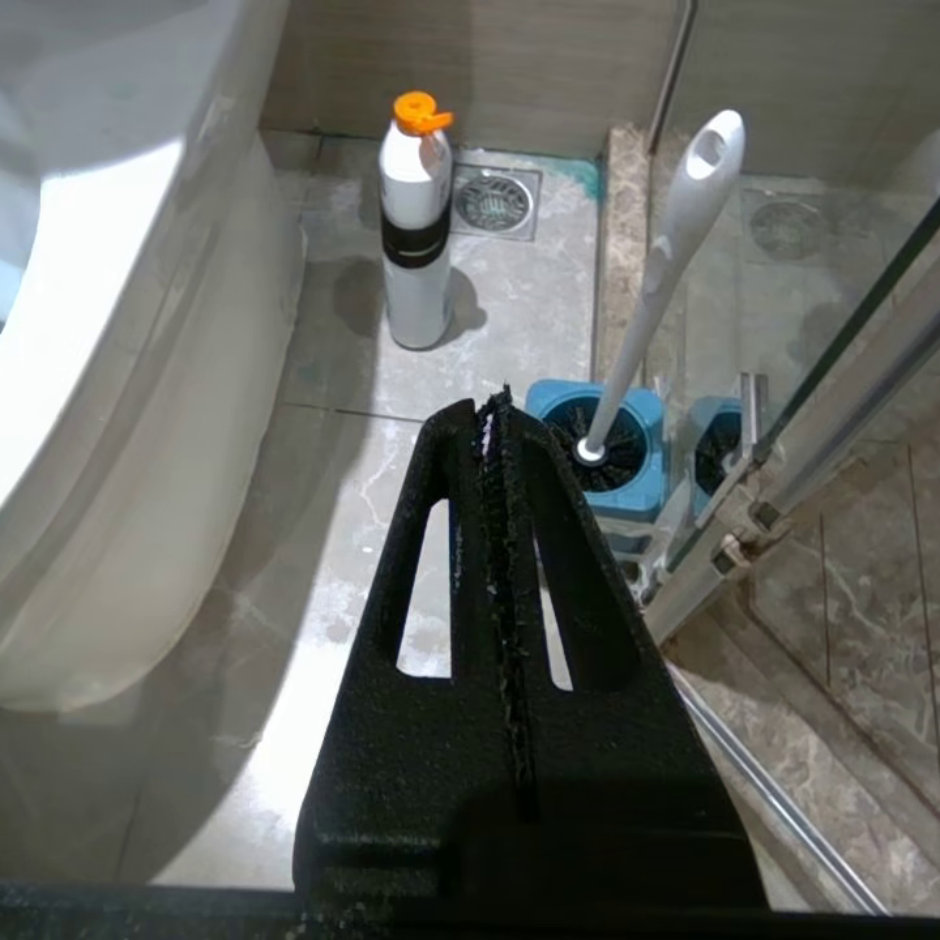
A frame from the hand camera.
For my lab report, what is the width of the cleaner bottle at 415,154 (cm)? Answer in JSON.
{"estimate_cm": 5.5}
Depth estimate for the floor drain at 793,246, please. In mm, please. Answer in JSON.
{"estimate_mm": 384}
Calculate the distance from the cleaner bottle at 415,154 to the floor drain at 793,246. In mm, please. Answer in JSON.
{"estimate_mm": 316}
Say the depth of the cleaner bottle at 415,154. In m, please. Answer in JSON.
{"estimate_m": 0.618}
